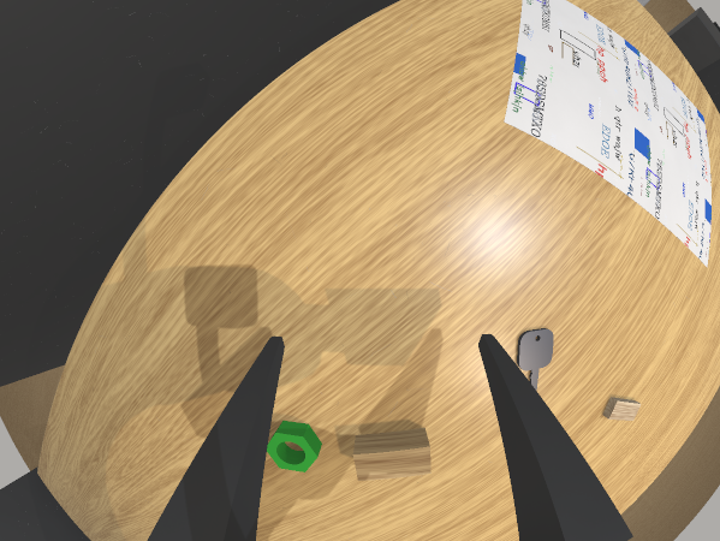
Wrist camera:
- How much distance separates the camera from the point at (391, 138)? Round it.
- around 17 centimeters
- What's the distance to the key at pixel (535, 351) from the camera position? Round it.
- around 17 centimeters
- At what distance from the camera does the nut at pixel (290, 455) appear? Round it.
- around 17 centimeters
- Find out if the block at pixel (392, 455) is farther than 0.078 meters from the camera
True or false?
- true
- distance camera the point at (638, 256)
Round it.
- around 16 centimeters
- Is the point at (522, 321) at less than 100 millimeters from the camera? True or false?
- false
